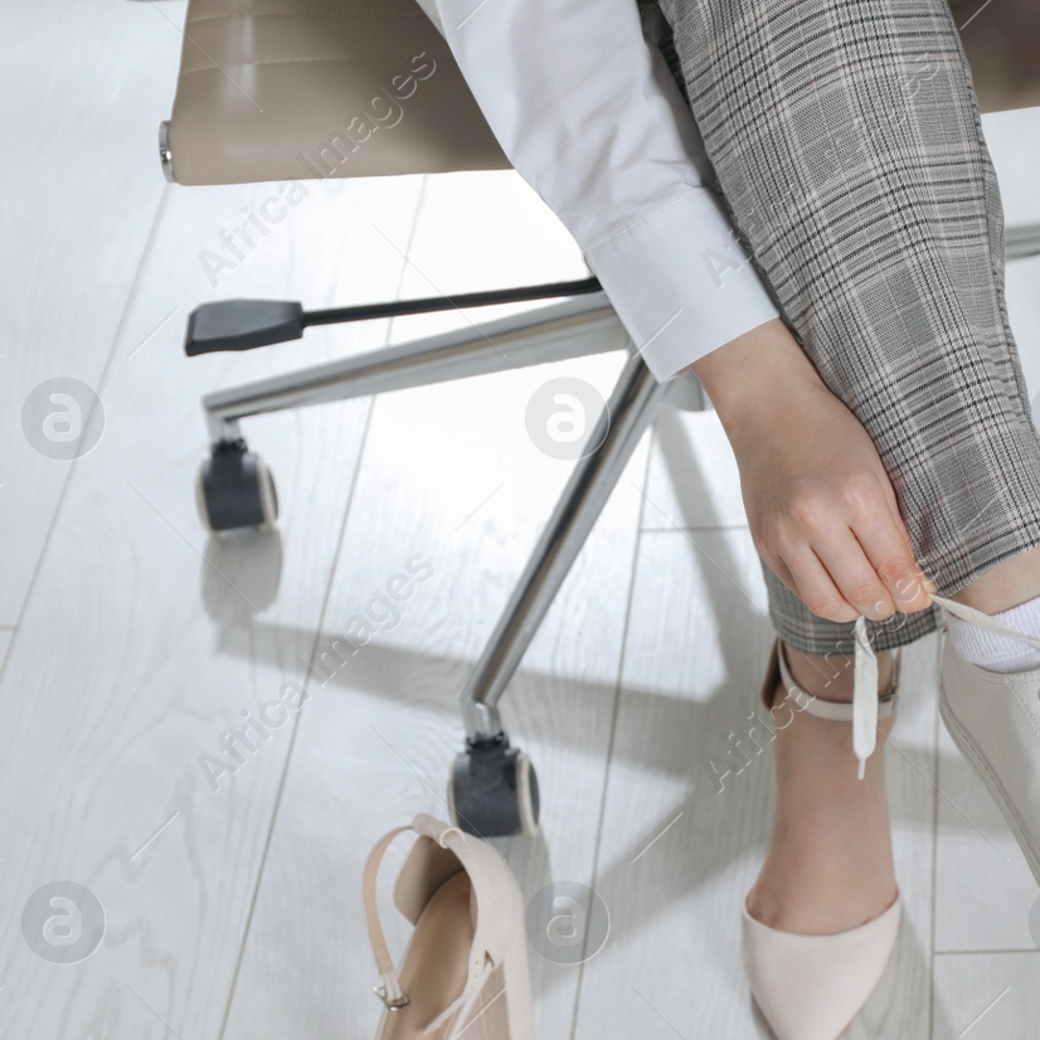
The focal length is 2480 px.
Q: Estimate depth: the chair adjustment lever. No need to be exact.
A: 1.4 m
Q: What's the distance from my viewpoint to pixel (338,598)? No need to be exact.
A: 1.5 m
Q: camera to pixel (50,899) distance pls
No need to be exact.
A: 1.3 m
Q: Give the depth of pixel (918,543) relative to the camera. No need to be exact.
A: 1.0 m
Q: distance from pixel (68,286) to the chair adjustment lever at (292,316)? No need to be exact.
A: 0.4 m
